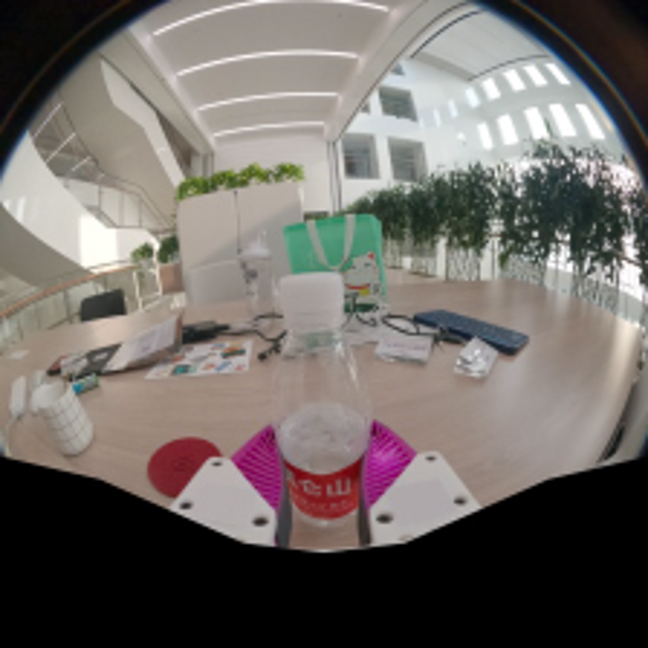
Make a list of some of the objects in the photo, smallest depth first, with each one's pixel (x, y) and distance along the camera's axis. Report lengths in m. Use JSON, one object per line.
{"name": "red round coaster", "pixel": [175, 464], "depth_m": 0.192}
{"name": "sticker sheet", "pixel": [227, 357], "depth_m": 0.448}
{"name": "dark blue keyboard", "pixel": [467, 328], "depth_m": 0.461}
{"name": "green tote bag", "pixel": [351, 247], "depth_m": 0.615}
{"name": "green potted plant", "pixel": [467, 203], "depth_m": 2.285}
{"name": "green potted plant", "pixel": [192, 186], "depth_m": 2.423}
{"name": "green potted plant", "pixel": [221, 180], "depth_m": 2.490}
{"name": "green potted plant", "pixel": [140, 256], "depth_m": 2.534}
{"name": "green potted plant", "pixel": [256, 175], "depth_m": 2.539}
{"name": "green potted plant", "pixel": [284, 172], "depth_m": 2.585}
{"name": "green potted plant", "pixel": [169, 270], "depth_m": 2.695}
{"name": "green potted plant", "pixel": [423, 215], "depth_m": 3.043}
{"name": "green potted plant", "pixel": [389, 203], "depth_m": 3.673}

